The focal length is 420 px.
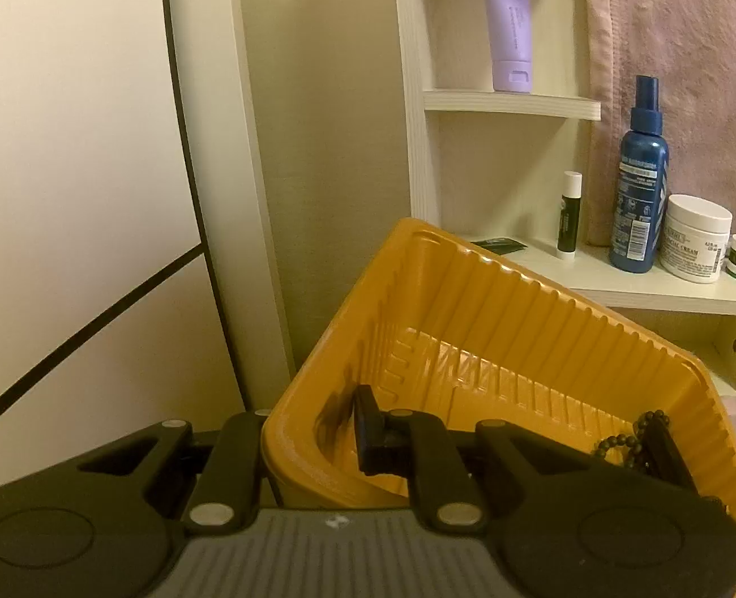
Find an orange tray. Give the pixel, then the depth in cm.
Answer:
[517, 324], 27.1 cm

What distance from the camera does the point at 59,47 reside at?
196 millimetres

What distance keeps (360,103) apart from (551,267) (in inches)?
8.44

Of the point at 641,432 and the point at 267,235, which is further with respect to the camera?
the point at 267,235

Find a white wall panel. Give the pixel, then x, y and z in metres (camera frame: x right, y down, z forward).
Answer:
(37, 158), at (-0.219, -0.093, 0.204)

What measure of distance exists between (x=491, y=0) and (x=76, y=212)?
33.1cm

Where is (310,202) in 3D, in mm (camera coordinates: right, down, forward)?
(-56, -95, 403)

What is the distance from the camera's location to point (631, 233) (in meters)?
0.282

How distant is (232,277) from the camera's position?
42.5 cm

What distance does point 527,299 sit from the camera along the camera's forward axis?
0.871 ft

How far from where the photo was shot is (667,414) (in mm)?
256

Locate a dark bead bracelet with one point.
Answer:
(630, 441)

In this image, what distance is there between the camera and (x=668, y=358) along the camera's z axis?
0.833 feet

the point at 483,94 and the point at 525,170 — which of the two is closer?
the point at 483,94

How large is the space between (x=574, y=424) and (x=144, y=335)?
0.348 m

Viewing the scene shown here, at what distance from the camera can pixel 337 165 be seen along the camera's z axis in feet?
1.244

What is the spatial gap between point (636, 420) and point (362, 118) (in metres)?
0.344

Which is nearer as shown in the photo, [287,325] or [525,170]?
[525,170]

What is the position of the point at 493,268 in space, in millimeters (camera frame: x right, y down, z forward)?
(82, -20, 264)

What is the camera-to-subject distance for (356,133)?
36.0cm
